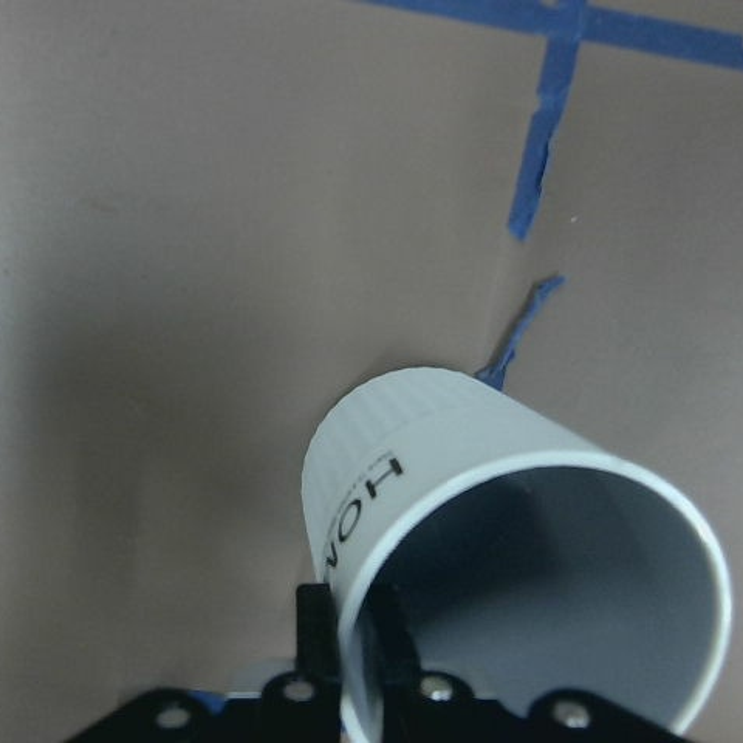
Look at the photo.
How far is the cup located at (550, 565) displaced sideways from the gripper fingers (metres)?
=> 0.061m to the right
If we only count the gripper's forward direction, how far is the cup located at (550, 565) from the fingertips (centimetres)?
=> 4.3cm
